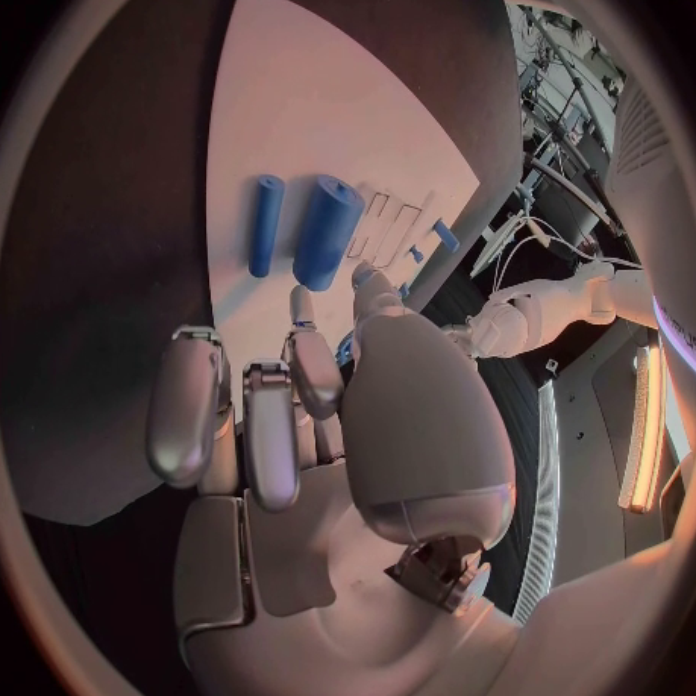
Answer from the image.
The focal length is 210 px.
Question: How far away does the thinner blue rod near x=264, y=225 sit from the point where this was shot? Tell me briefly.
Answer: 0.095 meters or so.

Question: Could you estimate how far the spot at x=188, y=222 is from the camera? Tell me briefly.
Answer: Roughly 0.078 meters from the viewpoint.

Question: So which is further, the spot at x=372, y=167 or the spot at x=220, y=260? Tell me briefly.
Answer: The spot at x=372, y=167 sits farther back.

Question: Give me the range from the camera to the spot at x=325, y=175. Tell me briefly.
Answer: About 0.110 meters.

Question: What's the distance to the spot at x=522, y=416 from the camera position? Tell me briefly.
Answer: Somewhere near 1.600 meters.

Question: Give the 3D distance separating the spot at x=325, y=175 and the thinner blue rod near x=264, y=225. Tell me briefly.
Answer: roughly 0.048 meters

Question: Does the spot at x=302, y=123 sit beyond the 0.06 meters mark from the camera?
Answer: Yes

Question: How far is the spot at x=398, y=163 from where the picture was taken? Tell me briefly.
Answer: 0.141 meters from the camera.

